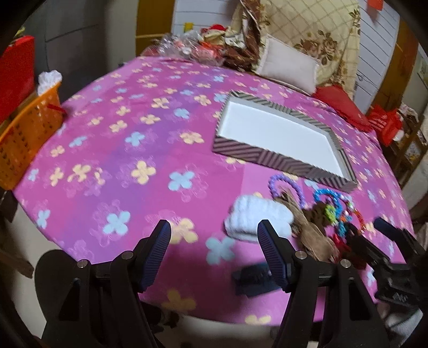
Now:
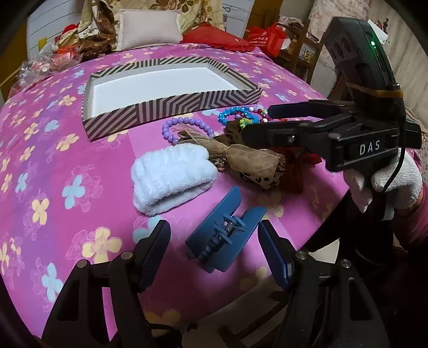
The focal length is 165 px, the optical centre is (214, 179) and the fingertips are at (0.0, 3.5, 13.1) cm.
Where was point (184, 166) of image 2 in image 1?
[273, 220]
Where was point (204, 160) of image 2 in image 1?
[287, 224]
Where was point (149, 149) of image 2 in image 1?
[254, 189]
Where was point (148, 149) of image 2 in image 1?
[254, 189]
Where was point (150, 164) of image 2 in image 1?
[252, 205]
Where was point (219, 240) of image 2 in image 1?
[258, 280]
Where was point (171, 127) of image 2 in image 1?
[278, 182]
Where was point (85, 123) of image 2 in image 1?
[218, 138]
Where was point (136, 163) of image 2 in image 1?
[242, 198]
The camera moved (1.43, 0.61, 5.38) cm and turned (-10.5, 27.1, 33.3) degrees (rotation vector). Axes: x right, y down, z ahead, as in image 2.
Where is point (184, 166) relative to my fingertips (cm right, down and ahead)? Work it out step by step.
In image 1: (273, 220)
Lens distortion: too large to triangulate
Depth by eye ~ 14.4 cm
Right of the camera = (x - centre x) * depth / focal length = (184 - 214) * 14.4 / 165 = -2.6 cm
Down from the camera = (y - centre y) * depth / focal length = (166 - 179) * 14.4 / 165 = -1.1 cm
Offset = (right, down, depth) - fingertips = (-2.6, -1.1, 14.4) - (0.0, 3.5, 13.1) = (-2.6, -4.6, 1.3) cm
If I closed now, would that point be between the fingertips? no
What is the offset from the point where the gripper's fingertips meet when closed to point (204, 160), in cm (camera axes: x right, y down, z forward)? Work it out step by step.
In image 1: (287, 224)
Lens distortion: large, but it has little effect on this depth
Corrected for the turn = (287, 224) rotated by (10.5, -27.1, -33.3) degrees = (211, 170)
Shift in y = 170 - 160 = 10 px
Pixels from centre = 170 - 179 = -9 px
Depth = (focal length * move down - pixels from centre * move ahead) / shift = (165 * 0.61 - (-9) * 5.38) / 10 = (100.65 - (-48.42)) / 10 = 149.07 / 10 = 14.9 cm
Right of the camera = (x - centre x) * depth / focal length = (204 - 214) * 14.9 / 165 = -0.9 cm
Down from the camera = (y - centre y) * depth / focal length = (160 - 179) * 14.9 / 165 = -1.7 cm
Offset = (right, down, depth) - fingertips = (-0.9, -1.7, 14.9) - (0.0, 3.5, 13.1) = (-0.9, -5.2, 1.8) cm
If I closed now, would that point be between the fingertips? no
